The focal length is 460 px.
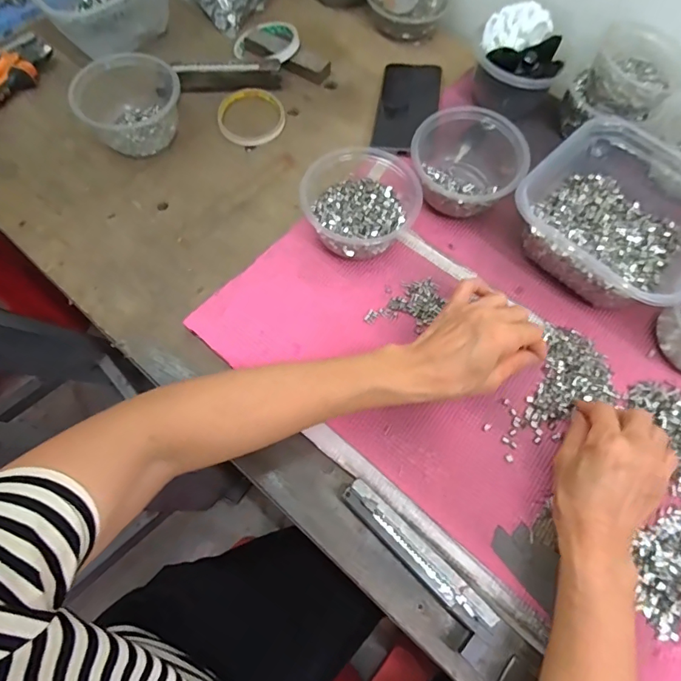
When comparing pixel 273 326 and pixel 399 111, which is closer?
pixel 273 326

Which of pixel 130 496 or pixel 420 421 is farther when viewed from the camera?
pixel 420 421

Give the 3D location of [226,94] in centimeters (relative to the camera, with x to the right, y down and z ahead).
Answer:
(-14.2, -30.5, 57.6)

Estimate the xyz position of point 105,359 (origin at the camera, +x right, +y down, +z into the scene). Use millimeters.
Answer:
(-509, 41, 1005)

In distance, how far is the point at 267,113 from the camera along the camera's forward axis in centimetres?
57.5

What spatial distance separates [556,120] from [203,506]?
952 mm

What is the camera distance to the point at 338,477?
16.22 inches

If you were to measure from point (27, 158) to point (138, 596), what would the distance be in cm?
51.6

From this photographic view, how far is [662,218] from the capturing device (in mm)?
485

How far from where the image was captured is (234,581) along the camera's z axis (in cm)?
54.2

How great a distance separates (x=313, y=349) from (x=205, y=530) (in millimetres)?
757

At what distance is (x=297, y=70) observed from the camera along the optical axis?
591 mm

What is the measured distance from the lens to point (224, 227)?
1.687 ft

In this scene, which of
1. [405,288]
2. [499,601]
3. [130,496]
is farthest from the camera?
[405,288]

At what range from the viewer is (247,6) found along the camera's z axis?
630 mm

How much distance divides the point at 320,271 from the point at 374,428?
0.559ft

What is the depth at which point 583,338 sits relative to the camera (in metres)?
0.450

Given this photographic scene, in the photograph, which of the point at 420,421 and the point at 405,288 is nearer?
the point at 420,421

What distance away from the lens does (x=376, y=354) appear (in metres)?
0.374

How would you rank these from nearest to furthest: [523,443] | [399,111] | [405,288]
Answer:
[523,443]
[405,288]
[399,111]

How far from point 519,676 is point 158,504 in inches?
28.03

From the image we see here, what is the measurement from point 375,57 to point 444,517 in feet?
1.878

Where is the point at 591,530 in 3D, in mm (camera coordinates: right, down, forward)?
(180, 137, 332)
